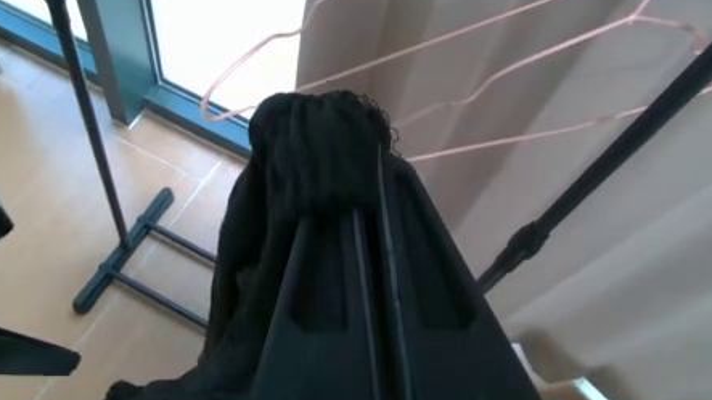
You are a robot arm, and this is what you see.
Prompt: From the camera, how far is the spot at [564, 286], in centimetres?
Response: 107.4cm

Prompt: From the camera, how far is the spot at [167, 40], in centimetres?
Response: 145.9cm

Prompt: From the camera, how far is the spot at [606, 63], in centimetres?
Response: 66.7cm

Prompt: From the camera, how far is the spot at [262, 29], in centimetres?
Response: 126.7cm

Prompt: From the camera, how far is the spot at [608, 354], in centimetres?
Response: 118.7cm

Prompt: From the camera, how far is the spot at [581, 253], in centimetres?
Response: 98.4cm

